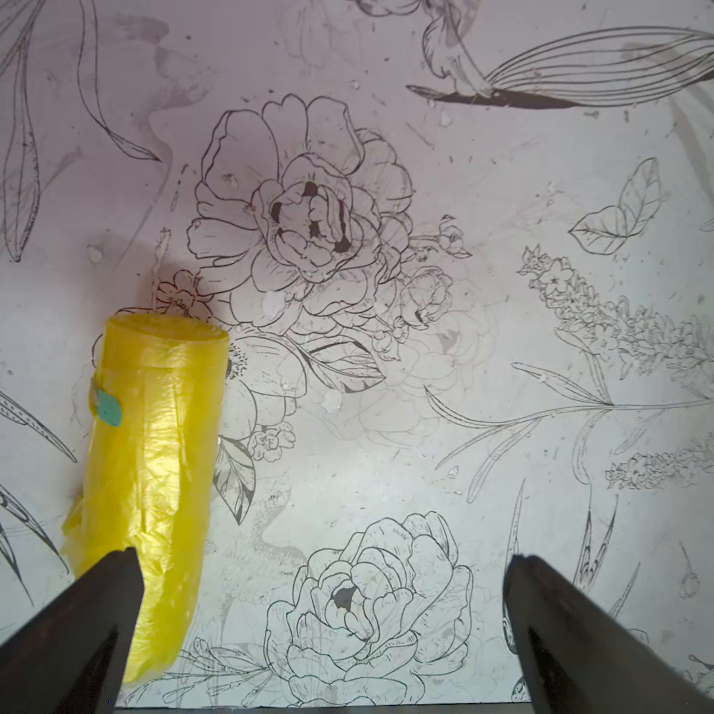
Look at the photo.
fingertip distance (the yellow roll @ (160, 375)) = 9 cm
